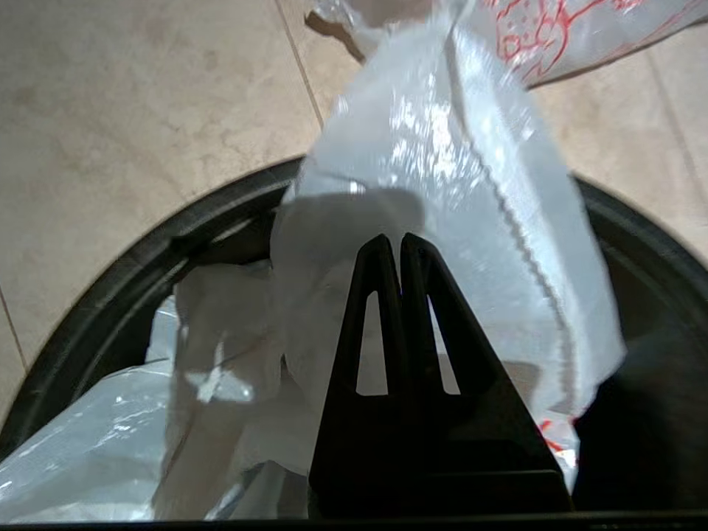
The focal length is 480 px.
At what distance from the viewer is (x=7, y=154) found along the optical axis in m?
0.41

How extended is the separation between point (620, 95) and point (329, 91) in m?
0.27

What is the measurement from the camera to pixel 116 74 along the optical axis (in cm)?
41.3

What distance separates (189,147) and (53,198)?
12.3 cm

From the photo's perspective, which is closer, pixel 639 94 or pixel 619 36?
pixel 619 36

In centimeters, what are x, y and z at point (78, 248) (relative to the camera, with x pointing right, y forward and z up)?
(-23.5, 40.6, 1.4)

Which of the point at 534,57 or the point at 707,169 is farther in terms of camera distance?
the point at 707,169

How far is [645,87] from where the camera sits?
1.479ft

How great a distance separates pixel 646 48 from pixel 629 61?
0.02 meters

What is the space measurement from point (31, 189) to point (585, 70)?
50.7 centimetres

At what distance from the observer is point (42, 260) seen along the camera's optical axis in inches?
15.93

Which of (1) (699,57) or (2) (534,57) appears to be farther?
(1) (699,57)

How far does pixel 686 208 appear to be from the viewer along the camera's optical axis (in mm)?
443

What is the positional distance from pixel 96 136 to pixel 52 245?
0.10 metres

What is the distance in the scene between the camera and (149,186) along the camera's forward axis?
0.41 metres

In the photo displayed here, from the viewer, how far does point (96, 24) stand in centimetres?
41.7

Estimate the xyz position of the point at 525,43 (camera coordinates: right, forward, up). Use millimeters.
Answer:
(126, 356, 165)

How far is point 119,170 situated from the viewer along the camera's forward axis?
409 mm

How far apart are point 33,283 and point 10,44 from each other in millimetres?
206

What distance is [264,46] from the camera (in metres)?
0.42

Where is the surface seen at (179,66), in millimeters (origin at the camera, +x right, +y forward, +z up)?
(-151, 414, 171)
